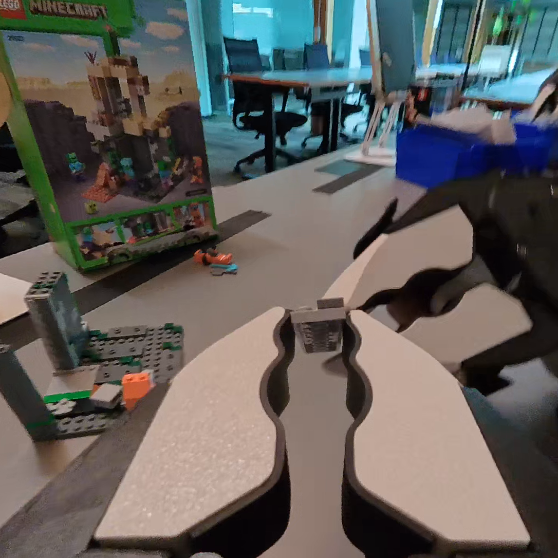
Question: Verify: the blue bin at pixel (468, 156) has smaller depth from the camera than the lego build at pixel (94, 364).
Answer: no

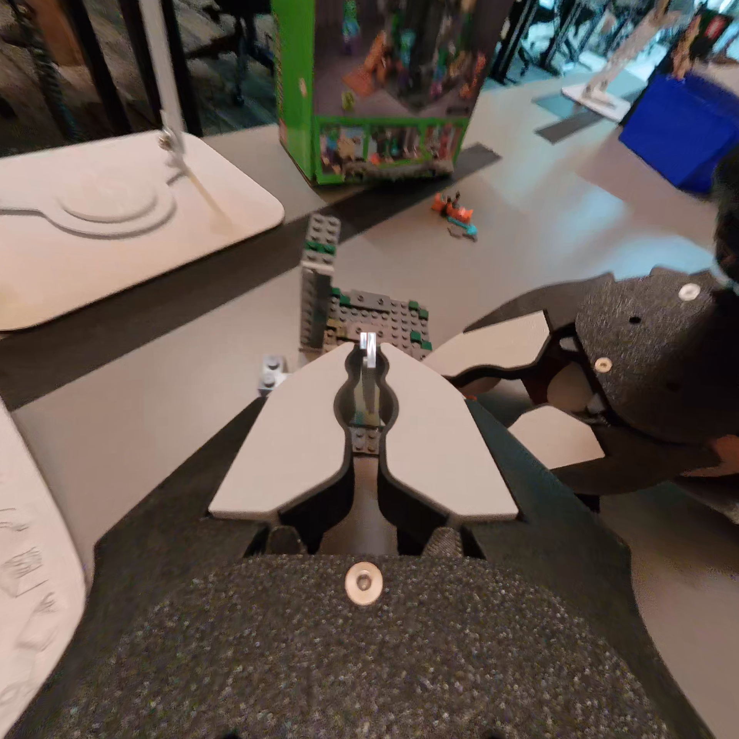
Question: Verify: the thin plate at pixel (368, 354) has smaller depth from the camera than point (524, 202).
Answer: yes

